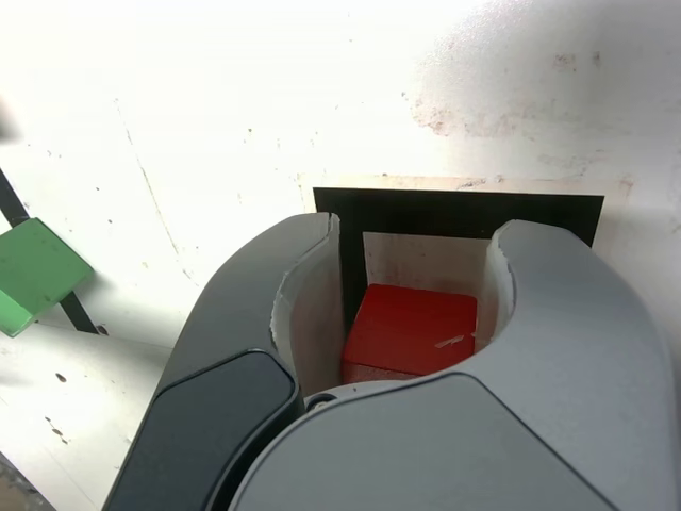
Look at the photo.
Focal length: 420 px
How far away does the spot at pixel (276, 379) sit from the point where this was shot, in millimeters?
69
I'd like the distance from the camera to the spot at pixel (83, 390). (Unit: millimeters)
329
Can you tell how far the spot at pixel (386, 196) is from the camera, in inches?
6.0
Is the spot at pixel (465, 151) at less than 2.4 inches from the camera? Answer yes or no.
No.
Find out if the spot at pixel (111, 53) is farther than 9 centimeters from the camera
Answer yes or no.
Yes.
